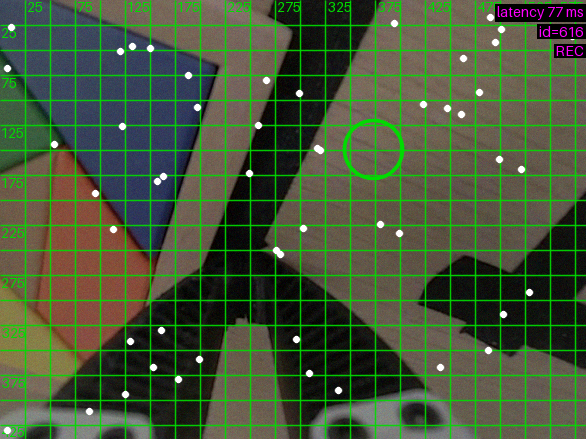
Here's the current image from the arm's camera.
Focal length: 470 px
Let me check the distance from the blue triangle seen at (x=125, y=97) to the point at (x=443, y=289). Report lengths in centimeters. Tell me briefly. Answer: roughly 8.9 centimeters
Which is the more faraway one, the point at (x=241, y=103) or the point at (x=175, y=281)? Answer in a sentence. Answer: The point at (x=175, y=281) is further away.
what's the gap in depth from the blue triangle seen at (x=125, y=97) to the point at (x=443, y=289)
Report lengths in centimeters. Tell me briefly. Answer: 3.6 centimeters.
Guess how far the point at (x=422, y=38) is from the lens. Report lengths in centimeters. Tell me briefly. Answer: About 9.0 centimeters.
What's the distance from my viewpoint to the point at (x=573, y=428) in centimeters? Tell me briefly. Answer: 15.3 centimeters or so.
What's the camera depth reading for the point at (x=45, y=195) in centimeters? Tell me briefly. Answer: Maybe 10.0 centimeters.
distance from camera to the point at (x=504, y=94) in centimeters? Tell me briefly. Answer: Around 9.6 centimeters.
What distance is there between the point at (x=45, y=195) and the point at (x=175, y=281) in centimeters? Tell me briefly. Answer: Looks like 3.5 centimeters.
